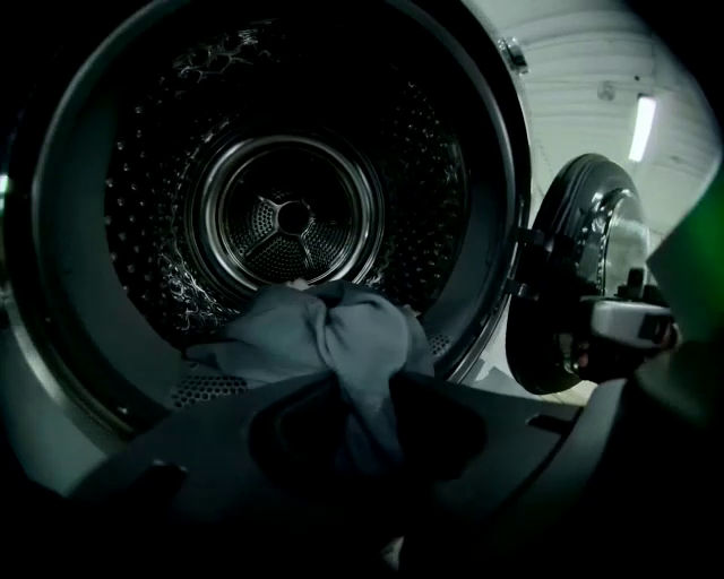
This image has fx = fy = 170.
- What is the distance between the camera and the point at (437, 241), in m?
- Around 0.381m.
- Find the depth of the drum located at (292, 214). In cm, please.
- Looks like 46.0cm.
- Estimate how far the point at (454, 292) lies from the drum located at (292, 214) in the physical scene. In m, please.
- About 0.468m, straight-line.
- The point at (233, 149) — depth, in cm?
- Approximately 29.9cm.
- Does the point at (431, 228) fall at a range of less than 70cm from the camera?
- yes
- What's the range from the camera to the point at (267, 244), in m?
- Roughly 0.460m.
